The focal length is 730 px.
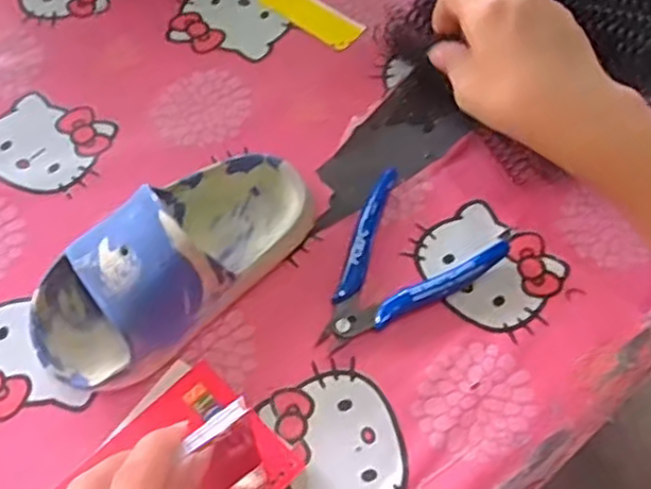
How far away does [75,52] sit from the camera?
1.659 feet

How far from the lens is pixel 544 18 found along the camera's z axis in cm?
38.5

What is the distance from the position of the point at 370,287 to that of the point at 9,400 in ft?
0.687

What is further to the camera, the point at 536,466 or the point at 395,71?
the point at 395,71

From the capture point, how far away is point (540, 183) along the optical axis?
0.467 metres

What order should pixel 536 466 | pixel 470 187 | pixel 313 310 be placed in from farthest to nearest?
pixel 470 187
pixel 313 310
pixel 536 466

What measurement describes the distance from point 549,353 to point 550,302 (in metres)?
0.032

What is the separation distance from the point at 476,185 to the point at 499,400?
140 mm

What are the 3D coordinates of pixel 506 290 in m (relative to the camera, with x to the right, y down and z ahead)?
(0.106, 0.027, 0.431)

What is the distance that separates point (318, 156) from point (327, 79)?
66mm

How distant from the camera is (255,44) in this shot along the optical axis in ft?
1.698

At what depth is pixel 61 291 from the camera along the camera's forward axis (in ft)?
1.325

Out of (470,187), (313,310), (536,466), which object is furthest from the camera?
(470,187)

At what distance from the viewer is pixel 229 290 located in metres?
0.392

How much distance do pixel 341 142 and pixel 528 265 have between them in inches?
5.51

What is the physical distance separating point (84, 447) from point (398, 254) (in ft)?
0.682

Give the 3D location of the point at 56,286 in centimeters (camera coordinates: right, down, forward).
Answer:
(-15.2, 2.4, 40.4)

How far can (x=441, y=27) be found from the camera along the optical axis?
1.446ft

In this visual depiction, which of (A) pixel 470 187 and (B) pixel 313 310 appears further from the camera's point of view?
(A) pixel 470 187

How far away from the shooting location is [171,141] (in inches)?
18.56

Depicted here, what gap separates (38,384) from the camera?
1.277ft

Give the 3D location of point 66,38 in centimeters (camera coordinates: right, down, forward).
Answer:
(-18.6, -14.8, 51.3)

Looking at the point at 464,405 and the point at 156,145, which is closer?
the point at 464,405
